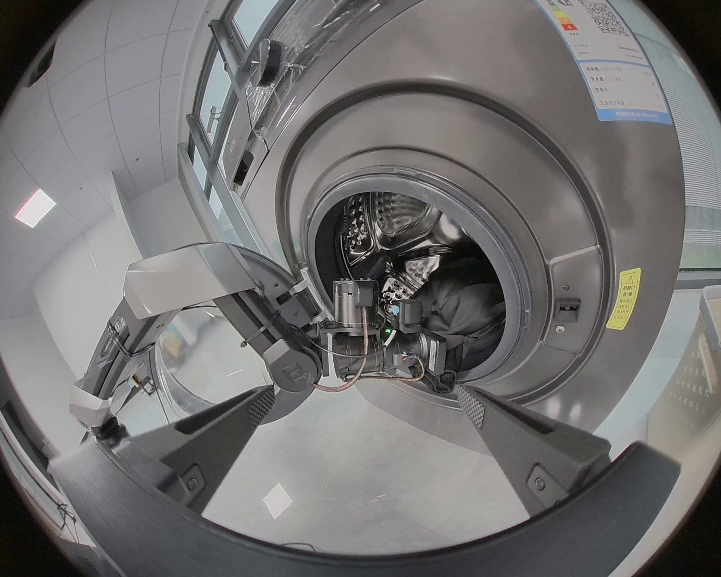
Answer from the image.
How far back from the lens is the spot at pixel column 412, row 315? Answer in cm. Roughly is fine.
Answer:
25 cm
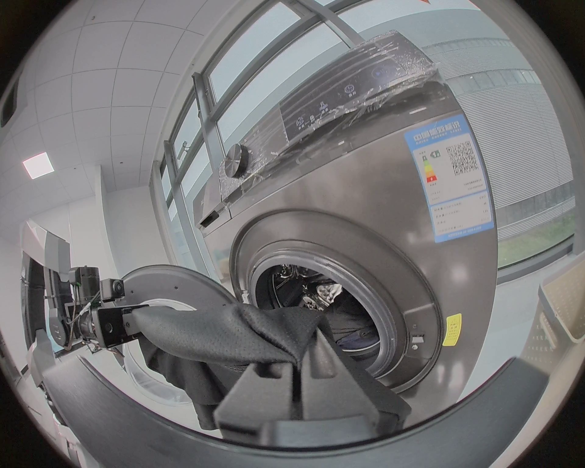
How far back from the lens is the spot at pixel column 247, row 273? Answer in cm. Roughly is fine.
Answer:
35 cm
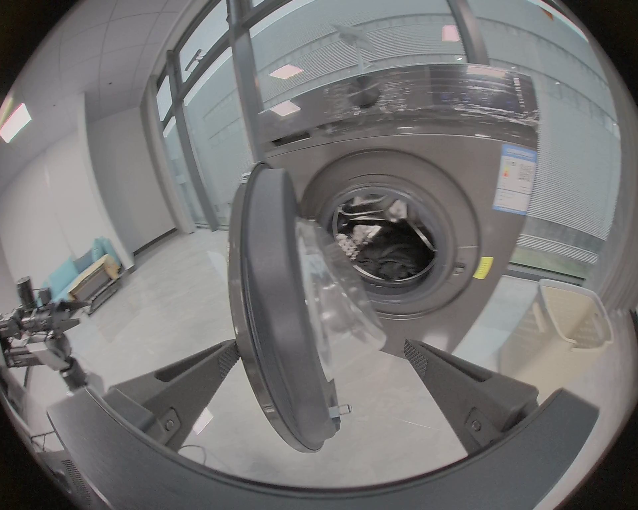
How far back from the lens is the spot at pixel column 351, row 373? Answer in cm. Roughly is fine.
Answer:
56 cm
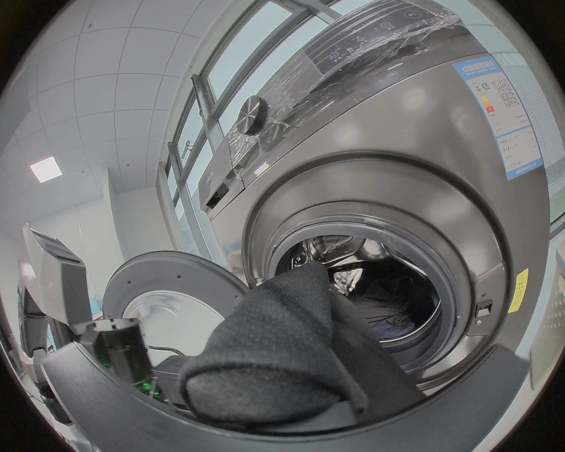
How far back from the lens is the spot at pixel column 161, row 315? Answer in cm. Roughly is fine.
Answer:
23 cm
